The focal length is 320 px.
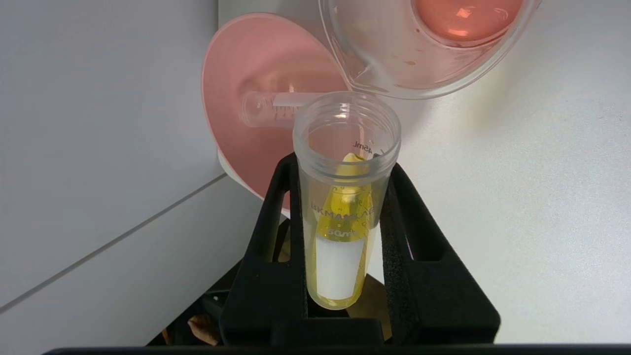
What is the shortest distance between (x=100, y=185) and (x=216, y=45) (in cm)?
17.7

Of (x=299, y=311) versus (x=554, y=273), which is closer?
(x=299, y=311)

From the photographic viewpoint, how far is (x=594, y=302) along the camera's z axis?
9.24 inches

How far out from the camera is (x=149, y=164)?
333mm

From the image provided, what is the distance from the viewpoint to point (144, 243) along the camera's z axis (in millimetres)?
391

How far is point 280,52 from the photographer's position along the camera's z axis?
0.254m

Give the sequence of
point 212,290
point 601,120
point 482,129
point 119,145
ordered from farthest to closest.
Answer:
point 212,290
point 119,145
point 482,129
point 601,120

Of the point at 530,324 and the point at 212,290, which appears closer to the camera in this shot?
the point at 530,324

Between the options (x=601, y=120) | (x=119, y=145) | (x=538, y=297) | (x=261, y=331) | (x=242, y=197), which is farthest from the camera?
(x=242, y=197)

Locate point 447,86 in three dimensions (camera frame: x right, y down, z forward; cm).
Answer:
(5.3, -3.5, 12.3)

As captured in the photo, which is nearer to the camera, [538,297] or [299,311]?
[299,311]

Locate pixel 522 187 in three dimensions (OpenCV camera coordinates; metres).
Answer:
(0.151, 0.009, 0.227)

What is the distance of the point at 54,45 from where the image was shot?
213 mm

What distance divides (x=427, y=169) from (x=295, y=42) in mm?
147

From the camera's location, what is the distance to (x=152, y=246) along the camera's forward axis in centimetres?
41.0

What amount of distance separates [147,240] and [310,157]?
0.370m

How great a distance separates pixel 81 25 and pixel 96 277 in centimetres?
26.6

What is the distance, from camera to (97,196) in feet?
0.978

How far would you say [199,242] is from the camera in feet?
1.725

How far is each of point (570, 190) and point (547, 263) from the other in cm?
6.6

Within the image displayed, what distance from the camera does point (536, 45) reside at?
0.609 ft

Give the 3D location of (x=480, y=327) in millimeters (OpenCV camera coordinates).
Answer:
(34, 31, 63)

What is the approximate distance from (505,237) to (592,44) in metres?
0.145
